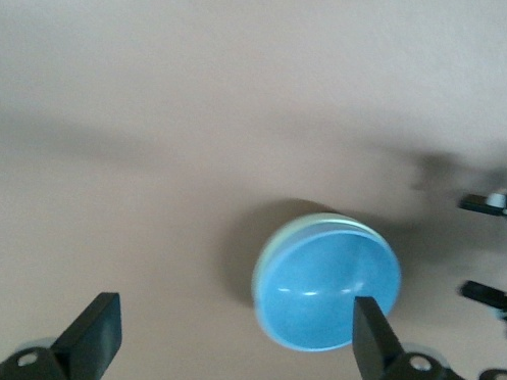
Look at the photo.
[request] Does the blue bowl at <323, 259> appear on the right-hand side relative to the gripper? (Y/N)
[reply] Y
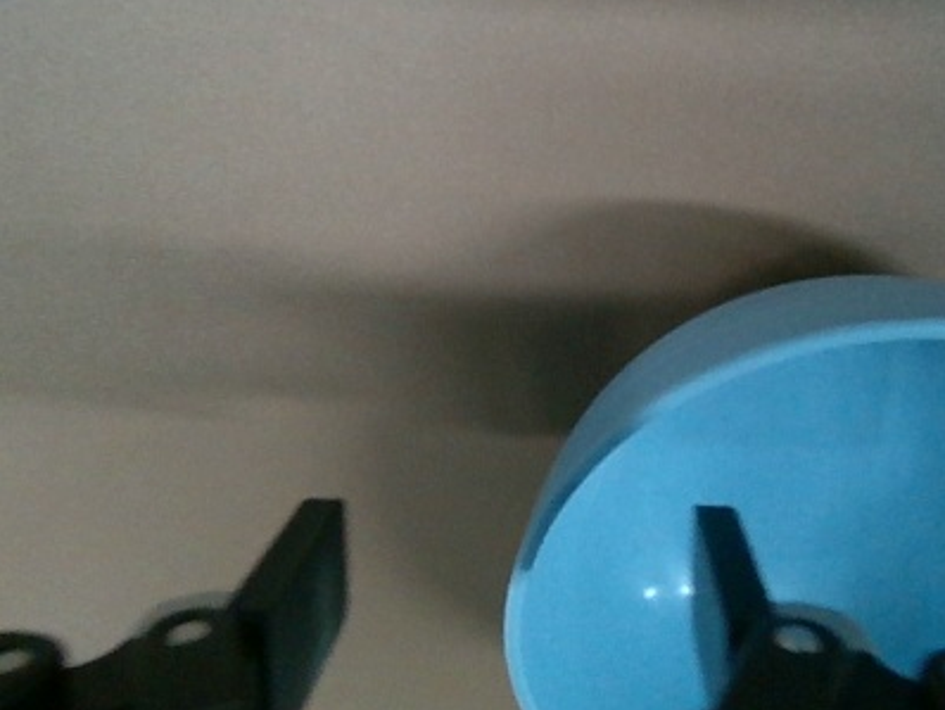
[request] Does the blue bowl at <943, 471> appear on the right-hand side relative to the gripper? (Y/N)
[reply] Y
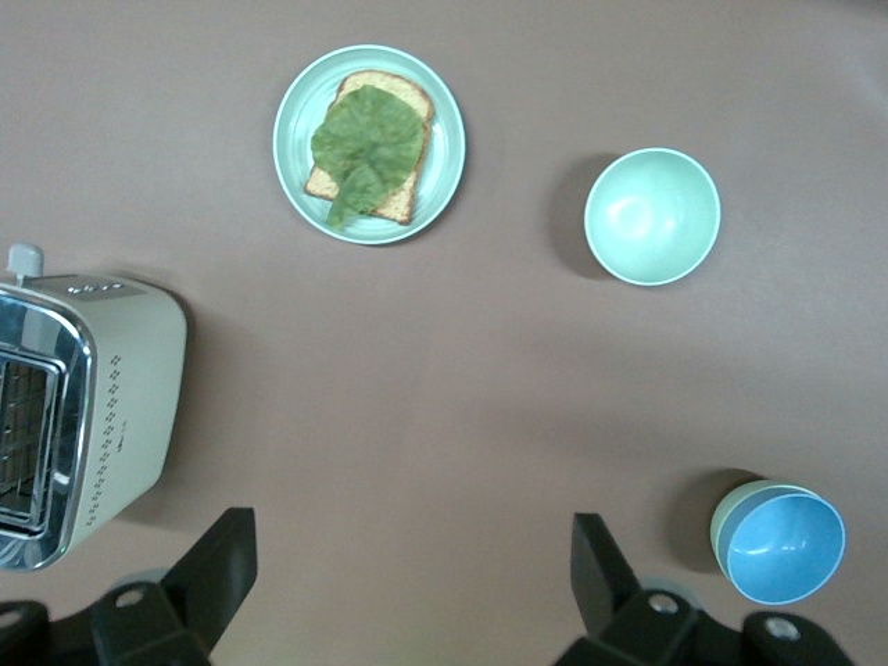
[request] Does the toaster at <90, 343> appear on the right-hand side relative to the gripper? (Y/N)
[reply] N
